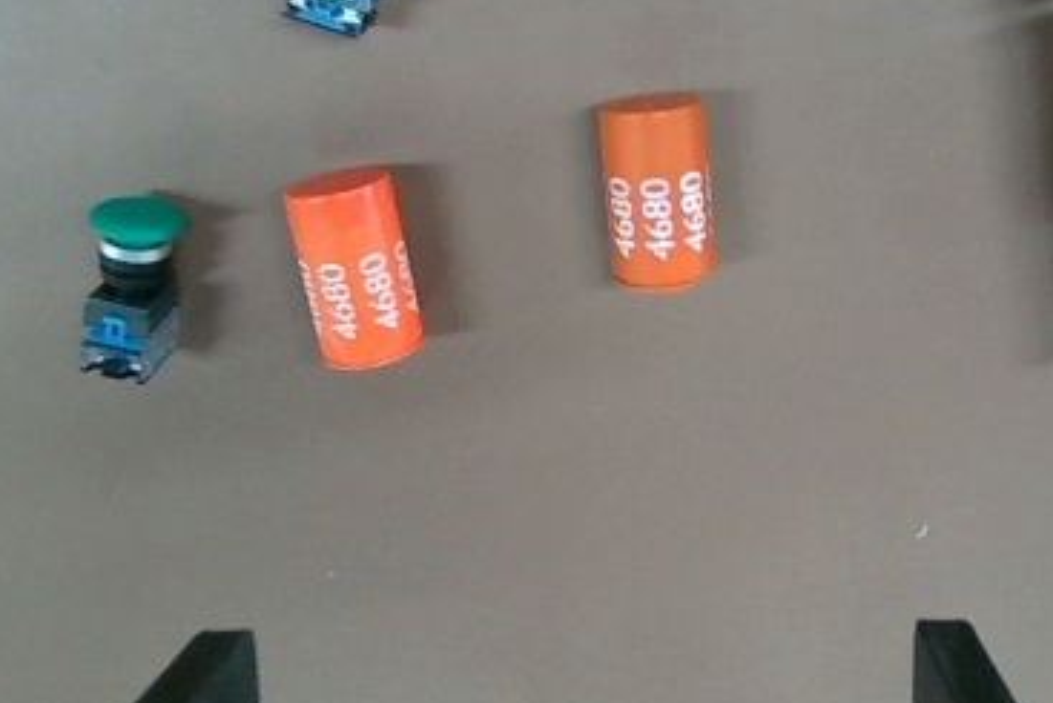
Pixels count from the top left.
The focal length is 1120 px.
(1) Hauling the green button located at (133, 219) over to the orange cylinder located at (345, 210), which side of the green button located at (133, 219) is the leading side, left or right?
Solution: Right
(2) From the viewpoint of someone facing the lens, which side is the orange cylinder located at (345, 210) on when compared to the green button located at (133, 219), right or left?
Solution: Left
